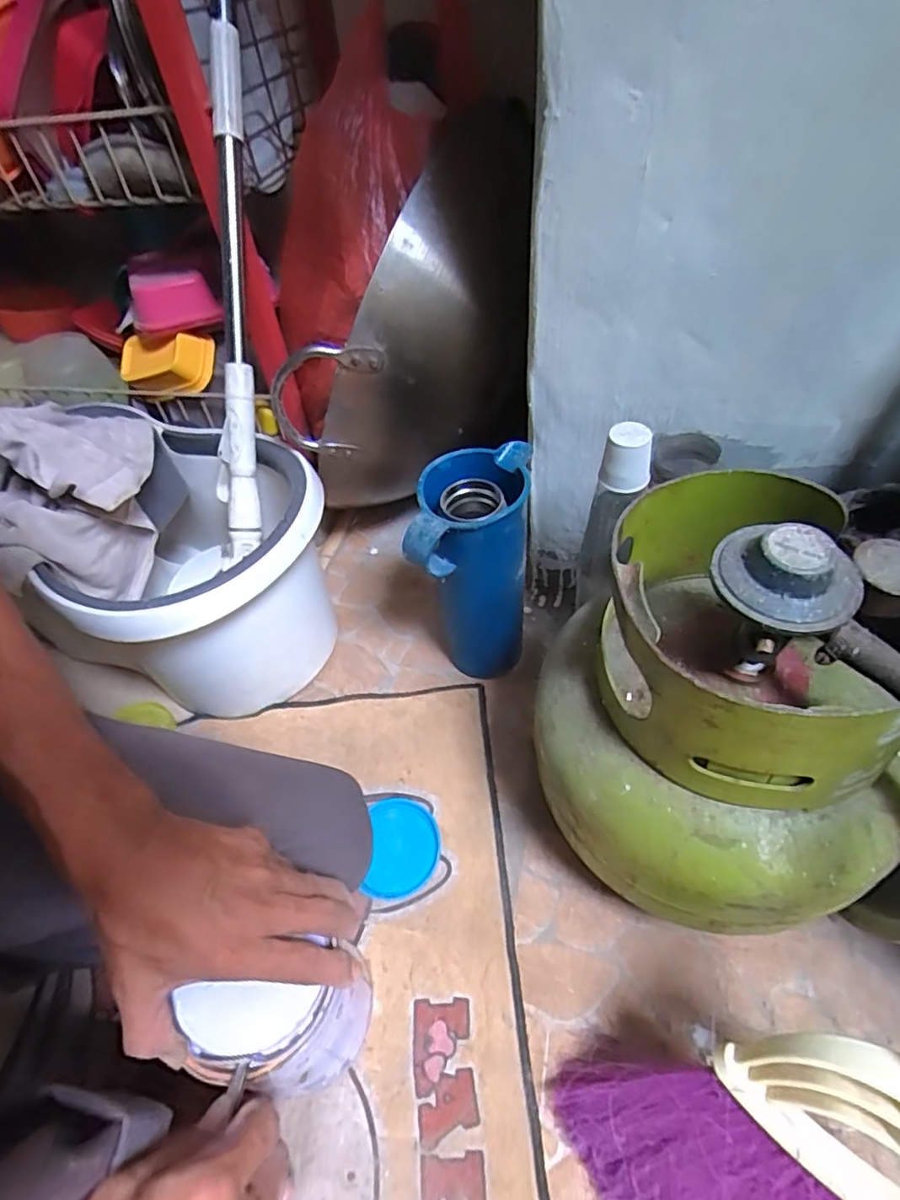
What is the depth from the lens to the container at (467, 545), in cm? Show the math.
Edges: (482, 447), (470, 677)
Real size across the view: about 21.7 cm
Size in pixels = sqrt((482 - 470)^2 + (677 - 447)^2) = 230 px
Focal length: about 590 px
Depth = focal length * real size / size in pixels = 590 * 21.7 / 230 = 55.7 cm
